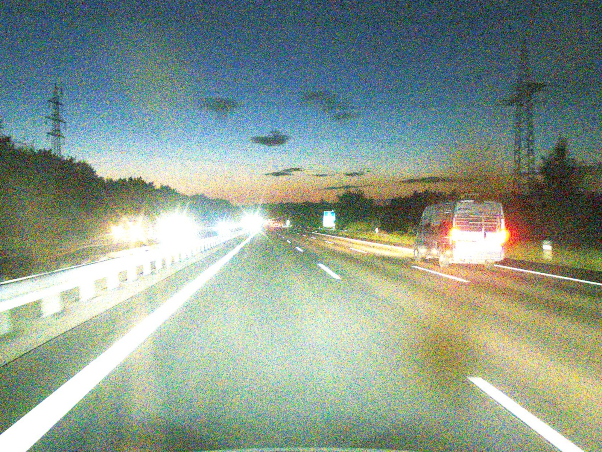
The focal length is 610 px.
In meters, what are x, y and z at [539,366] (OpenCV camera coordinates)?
(2.69, 1.51, 6.94)

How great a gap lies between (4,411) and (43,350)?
7.65 feet

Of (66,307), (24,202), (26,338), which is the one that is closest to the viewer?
(26,338)

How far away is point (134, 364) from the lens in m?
6.68

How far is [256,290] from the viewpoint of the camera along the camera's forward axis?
14060mm

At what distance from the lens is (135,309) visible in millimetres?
10596

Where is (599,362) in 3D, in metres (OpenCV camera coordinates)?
(3.50, 1.52, 7.23)

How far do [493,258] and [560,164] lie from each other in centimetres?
4236

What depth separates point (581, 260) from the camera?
89.1ft

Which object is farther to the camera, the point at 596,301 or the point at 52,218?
the point at 52,218

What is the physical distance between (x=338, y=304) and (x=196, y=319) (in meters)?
3.30

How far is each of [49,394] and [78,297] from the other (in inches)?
307

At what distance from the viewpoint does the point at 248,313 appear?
34.5ft

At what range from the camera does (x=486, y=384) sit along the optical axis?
612 cm

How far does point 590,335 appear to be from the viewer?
355 inches

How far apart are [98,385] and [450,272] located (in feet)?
54.5

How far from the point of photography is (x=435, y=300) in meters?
12.9

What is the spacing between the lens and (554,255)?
1173 inches

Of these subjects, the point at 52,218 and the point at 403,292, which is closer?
the point at 403,292

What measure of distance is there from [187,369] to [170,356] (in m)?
0.75

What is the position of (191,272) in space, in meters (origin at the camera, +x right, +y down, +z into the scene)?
(-3.44, 1.38, 19.04)

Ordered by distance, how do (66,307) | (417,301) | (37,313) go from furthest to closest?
(417,301) > (66,307) > (37,313)

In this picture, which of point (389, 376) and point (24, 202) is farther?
point (24, 202)
